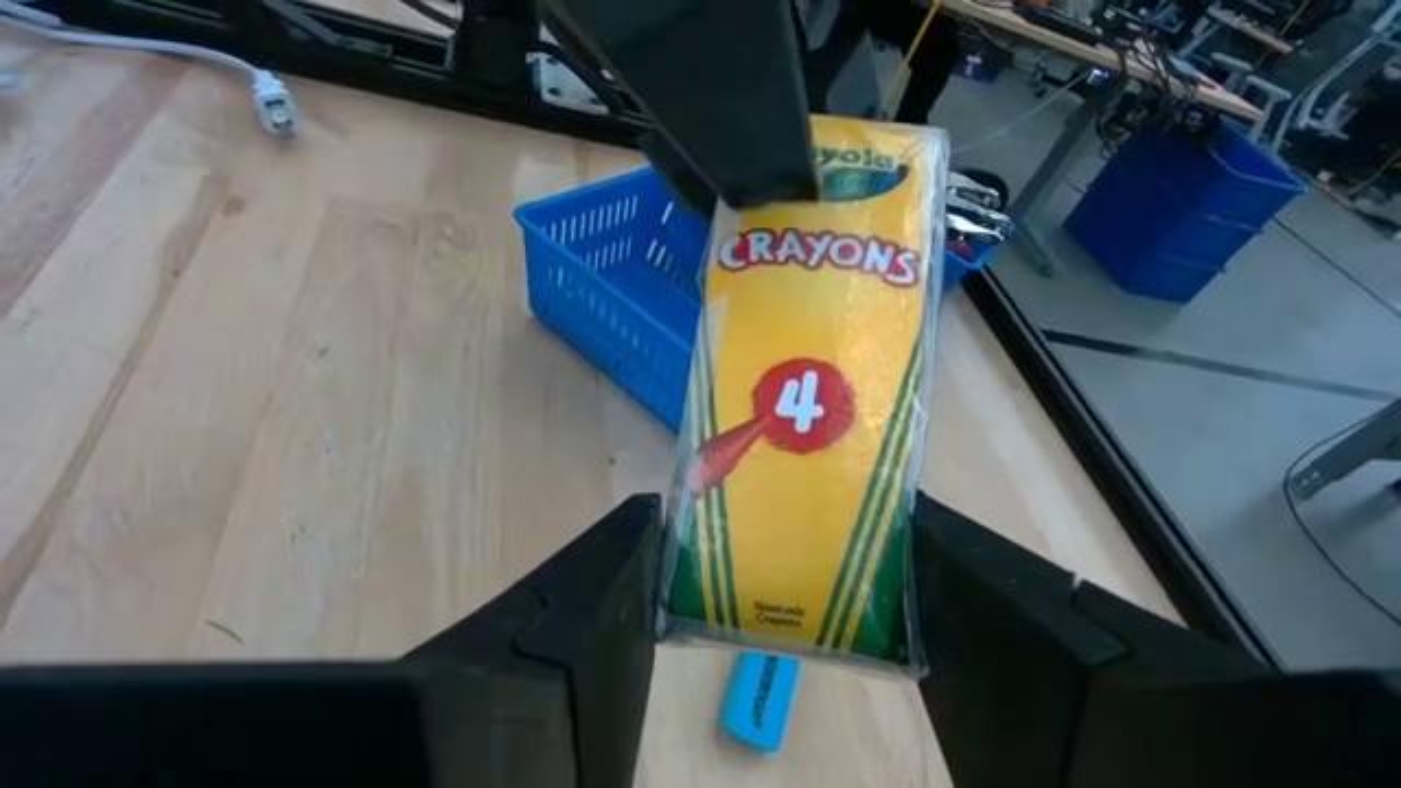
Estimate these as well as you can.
Q1. Would a 0.6 inches slot accommodate the yellow crayon box at 784,565 widthwise? Answer in JSON.
A1. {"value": false}

Q2. How much is the distance from the yellow crayon box at 784,565 to the blue eraser at 767,675? In inches, please. Answer in JSON.
A2. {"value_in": 7.3}

Q3. When you look at this picture and think about how far things are from the camera, which would you say is nearer, the yellow crayon box at 784,565 or the blue eraser at 767,675? Answer in JSON.
A3. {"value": "yellow crayon box"}

